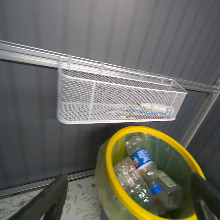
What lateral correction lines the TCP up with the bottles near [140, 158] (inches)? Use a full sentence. Centering the tool tip on the bottles near [140, 158] calls for a sideways translation of 1.6 inches right.
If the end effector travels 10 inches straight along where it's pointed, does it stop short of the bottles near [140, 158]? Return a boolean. False
